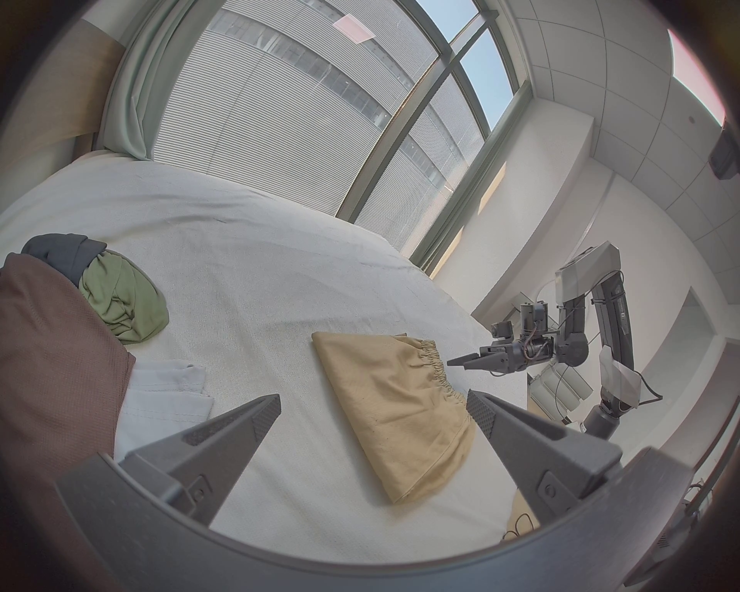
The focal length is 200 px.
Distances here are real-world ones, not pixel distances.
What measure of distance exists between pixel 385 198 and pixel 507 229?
123.7cm

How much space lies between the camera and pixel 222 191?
0.605 meters

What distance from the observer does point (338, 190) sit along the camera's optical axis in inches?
53.70

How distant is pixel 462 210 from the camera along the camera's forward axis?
1837 mm

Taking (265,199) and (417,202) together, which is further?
(417,202)

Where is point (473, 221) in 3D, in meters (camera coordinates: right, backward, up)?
(1.101, -1.908, 0.800)

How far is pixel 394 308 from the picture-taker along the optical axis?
573 millimetres

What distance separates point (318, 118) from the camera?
92.3 cm

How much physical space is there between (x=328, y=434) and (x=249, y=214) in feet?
2.193

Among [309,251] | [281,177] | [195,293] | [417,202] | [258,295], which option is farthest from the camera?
[417,202]

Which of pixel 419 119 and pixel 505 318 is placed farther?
pixel 505 318

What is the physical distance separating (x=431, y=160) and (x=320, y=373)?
6.184 ft

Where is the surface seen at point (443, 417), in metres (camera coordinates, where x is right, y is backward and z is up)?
(0.103, -0.245, -0.170)

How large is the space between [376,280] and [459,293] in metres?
1.618

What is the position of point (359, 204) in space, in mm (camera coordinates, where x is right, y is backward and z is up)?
(-78, -1386, 675)

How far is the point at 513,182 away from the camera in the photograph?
1593 mm

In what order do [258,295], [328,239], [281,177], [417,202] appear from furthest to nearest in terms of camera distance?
[417,202] > [281,177] > [328,239] > [258,295]

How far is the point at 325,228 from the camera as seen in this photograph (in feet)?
3.021

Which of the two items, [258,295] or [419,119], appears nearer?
[258,295]

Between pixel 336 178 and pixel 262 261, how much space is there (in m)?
1.170

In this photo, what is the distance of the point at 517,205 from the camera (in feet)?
5.210

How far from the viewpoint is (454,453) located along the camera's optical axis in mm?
220

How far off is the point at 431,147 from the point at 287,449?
197.4 centimetres
